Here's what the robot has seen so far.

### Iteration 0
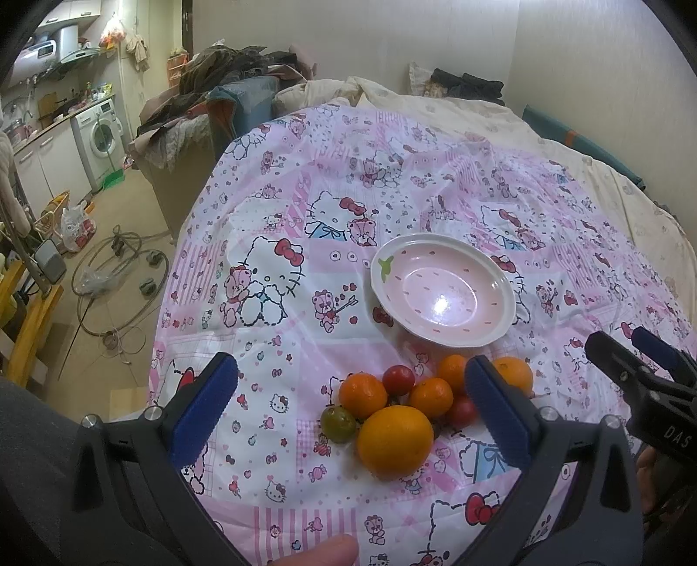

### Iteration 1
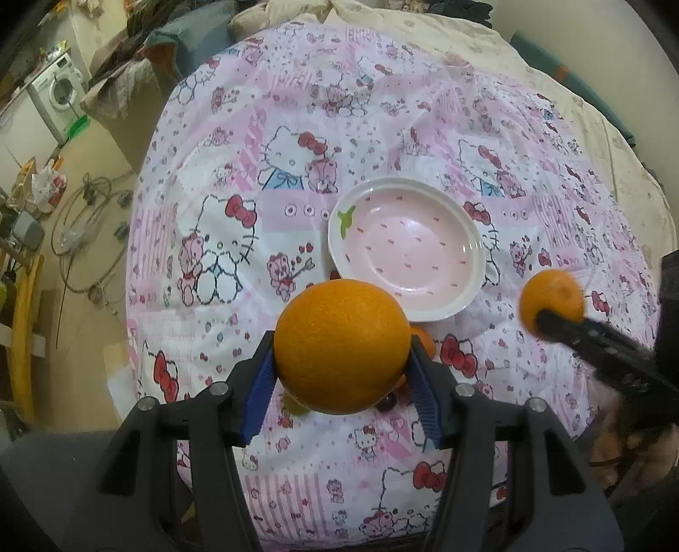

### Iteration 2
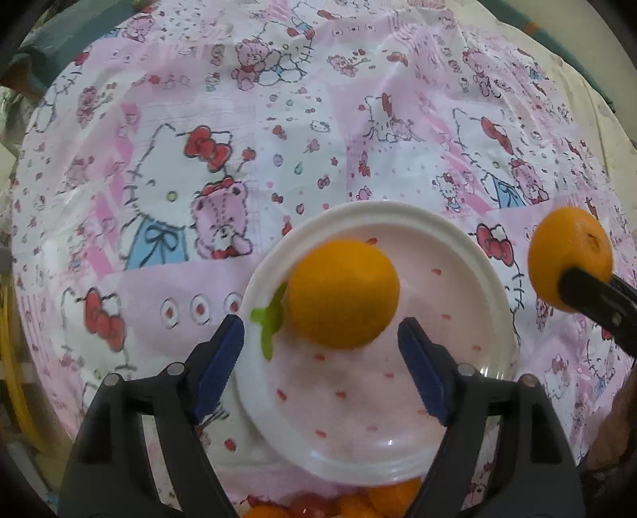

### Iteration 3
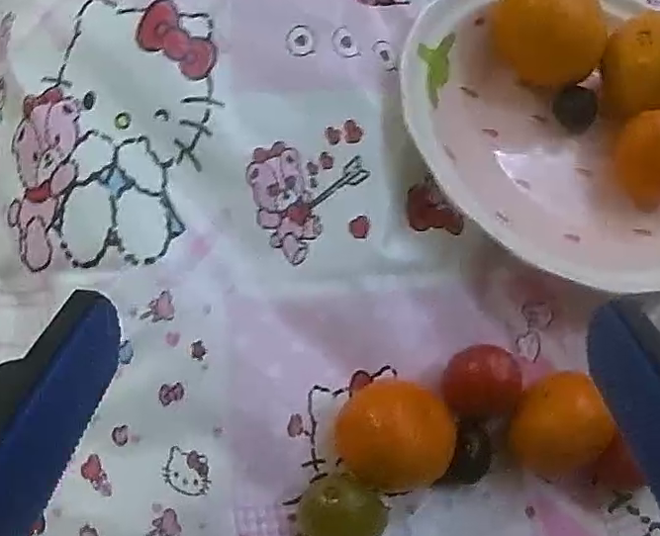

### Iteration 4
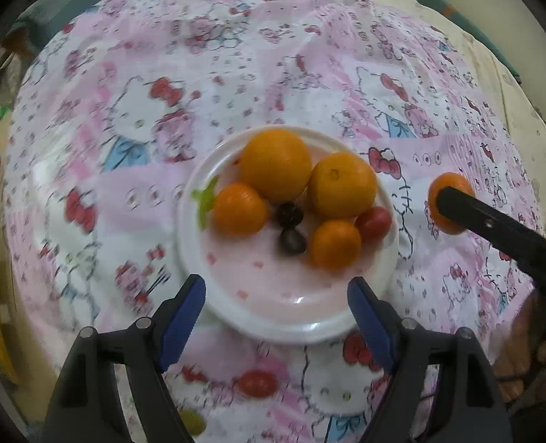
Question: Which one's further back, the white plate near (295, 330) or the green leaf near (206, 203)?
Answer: The green leaf

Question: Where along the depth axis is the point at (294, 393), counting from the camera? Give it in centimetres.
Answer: 15.9 centimeters

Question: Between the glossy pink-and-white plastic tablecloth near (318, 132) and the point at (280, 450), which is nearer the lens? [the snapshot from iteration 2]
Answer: The point at (280, 450)

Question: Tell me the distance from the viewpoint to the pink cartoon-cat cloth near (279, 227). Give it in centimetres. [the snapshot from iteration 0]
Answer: 36.2 centimeters

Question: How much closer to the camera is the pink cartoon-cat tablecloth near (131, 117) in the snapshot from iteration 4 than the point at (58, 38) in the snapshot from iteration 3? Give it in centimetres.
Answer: 7.6 centimeters

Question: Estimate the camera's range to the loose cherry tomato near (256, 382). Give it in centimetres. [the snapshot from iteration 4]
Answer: 14.3 centimeters

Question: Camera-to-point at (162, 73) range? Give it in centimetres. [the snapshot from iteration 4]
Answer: 19.9 centimeters

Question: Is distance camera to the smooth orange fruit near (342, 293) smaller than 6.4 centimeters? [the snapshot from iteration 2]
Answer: Nope

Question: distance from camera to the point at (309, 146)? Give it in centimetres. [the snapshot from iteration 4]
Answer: 21.1 centimeters

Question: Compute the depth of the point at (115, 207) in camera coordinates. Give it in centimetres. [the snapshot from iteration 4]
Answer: 15.7 centimeters

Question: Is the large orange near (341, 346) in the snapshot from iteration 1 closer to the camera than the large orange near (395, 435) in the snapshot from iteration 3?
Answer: Yep

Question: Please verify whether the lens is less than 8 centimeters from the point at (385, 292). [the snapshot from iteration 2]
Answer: Nope

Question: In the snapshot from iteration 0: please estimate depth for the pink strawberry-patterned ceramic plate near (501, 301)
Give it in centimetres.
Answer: 31.9 centimeters

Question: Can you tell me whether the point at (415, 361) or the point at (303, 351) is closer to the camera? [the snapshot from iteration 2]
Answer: The point at (415, 361)

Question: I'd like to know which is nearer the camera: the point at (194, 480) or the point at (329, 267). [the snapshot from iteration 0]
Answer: The point at (194, 480)

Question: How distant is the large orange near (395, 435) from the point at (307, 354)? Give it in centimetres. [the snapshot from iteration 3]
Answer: 5.2 centimeters

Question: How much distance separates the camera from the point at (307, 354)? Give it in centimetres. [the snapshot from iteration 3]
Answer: 23.9 centimeters

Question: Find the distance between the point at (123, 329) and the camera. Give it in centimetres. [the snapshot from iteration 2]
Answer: 12.1 centimeters

